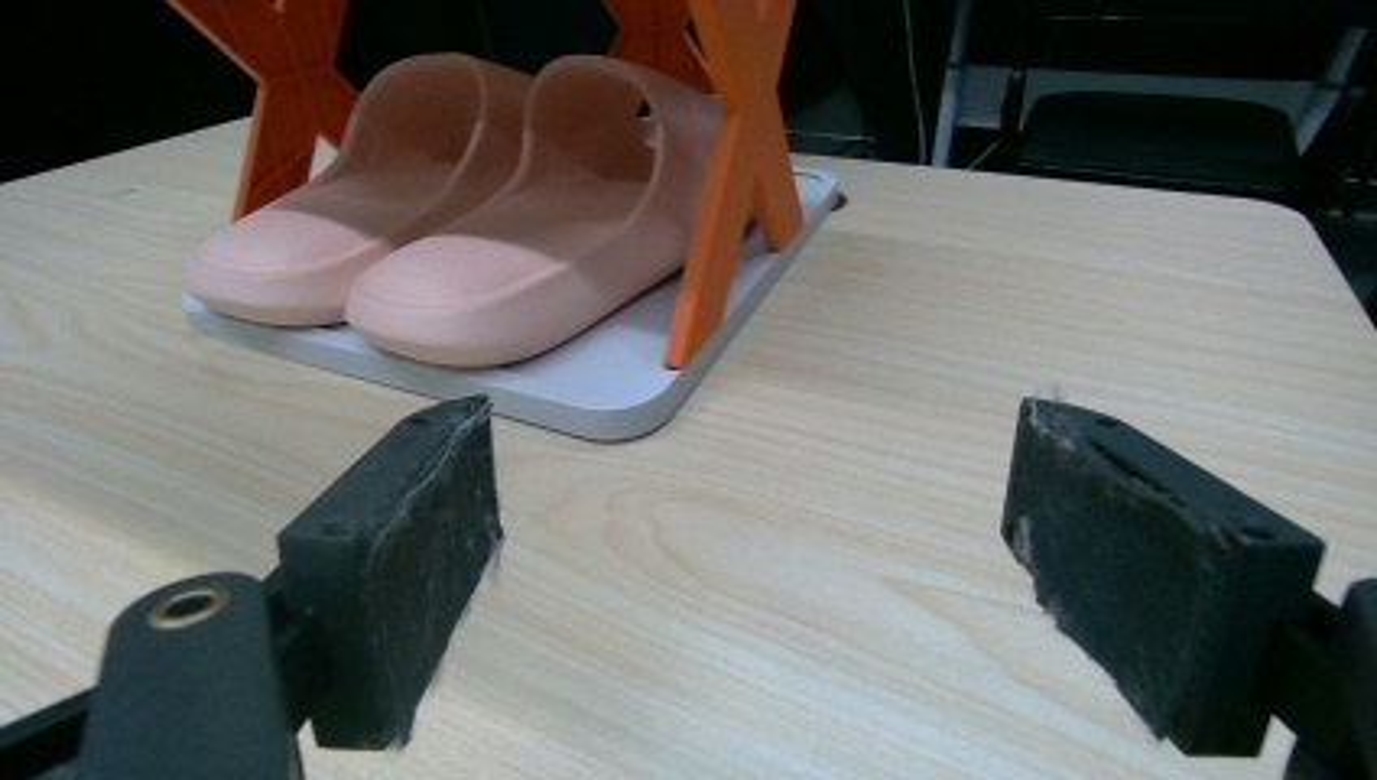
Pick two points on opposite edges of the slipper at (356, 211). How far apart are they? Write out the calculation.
True size ≈ 15.9 cm
Edge pixels: (248, 318), (501, 70)
Size in the image = √((501 − 248)² + (318 − 70)²) = 354 px
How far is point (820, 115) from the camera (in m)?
2.28
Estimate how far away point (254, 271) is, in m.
0.27
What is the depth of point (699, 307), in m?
0.24
